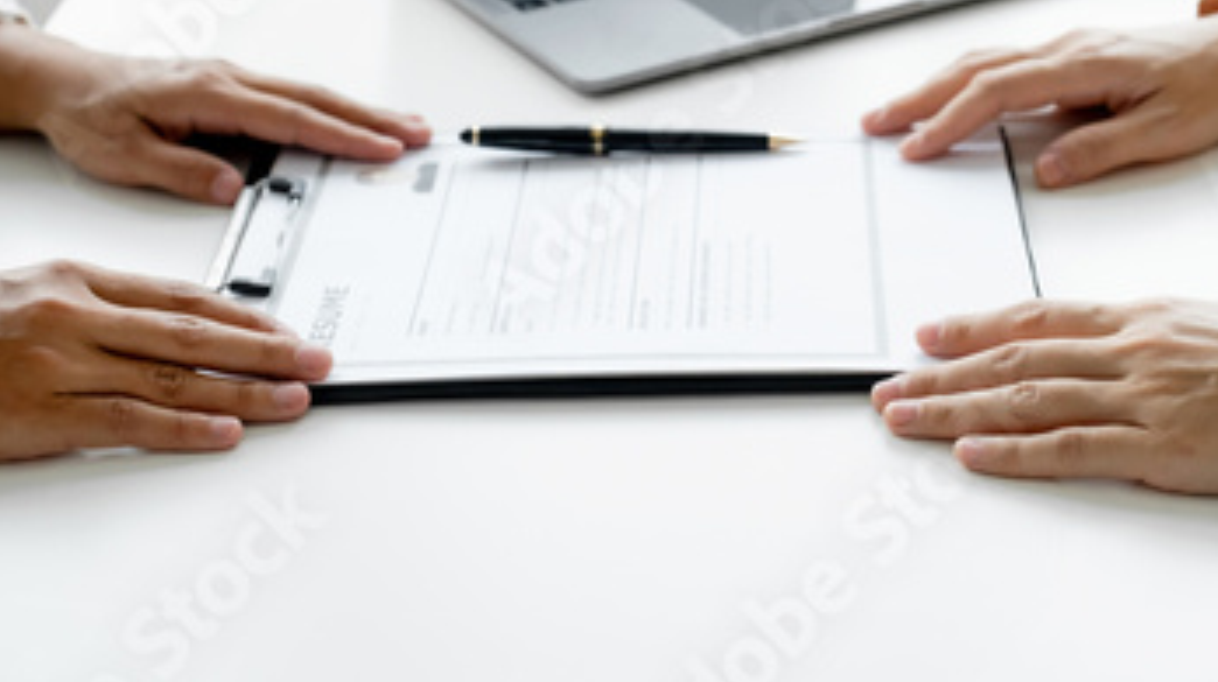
Prompt: What is the direct line distance between the metal clipboard clip at (257, 239) and the black pen at (621, 141)?
Response: 0.16 m

Prompt: In actual size, not how it looks in the picture, is the black pen at (621, 141) or the clipboard at (621, 264) bigger?
Response: The clipboard

